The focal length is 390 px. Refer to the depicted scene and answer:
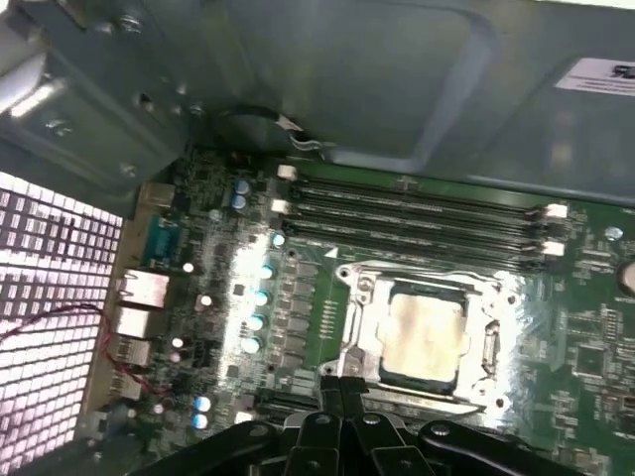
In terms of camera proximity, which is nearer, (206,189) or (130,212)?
(130,212)

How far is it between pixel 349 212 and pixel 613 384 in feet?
0.57

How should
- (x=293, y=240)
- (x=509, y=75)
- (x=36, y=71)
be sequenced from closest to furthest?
(x=36, y=71), (x=509, y=75), (x=293, y=240)

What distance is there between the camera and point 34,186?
0.14 metres

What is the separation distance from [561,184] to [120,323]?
0.823 ft

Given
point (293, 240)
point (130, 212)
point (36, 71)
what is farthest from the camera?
point (293, 240)

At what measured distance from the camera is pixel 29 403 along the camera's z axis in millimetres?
159

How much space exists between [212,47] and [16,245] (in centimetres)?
10.1

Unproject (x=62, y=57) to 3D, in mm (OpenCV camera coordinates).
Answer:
(-73, -54, 112)

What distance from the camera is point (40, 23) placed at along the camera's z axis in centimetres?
10.4

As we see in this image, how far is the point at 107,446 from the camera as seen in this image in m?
0.21

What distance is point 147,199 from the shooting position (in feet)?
0.71

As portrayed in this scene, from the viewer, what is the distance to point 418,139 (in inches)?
7.66

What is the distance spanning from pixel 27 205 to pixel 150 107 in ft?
0.20

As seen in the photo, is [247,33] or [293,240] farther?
[293,240]

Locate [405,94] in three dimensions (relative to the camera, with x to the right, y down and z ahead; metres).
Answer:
(0.036, -0.059, 0.156)

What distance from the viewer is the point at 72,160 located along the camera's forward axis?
0.486 ft

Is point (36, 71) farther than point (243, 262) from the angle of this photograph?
No

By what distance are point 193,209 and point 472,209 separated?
0.17 metres

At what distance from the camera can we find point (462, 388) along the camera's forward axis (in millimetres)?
211

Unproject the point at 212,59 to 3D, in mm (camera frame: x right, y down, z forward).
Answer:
(-39, -71, 149)

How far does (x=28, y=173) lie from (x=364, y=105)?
0.13 metres

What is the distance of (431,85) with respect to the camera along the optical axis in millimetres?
146
